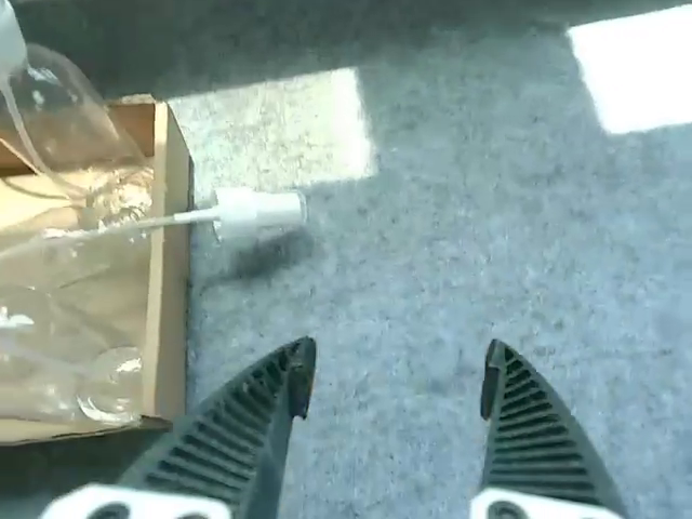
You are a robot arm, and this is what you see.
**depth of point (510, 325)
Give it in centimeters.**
approximately 23.4 cm

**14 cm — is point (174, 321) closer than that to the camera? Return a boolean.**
false

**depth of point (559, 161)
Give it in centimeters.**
approximately 27.1 cm

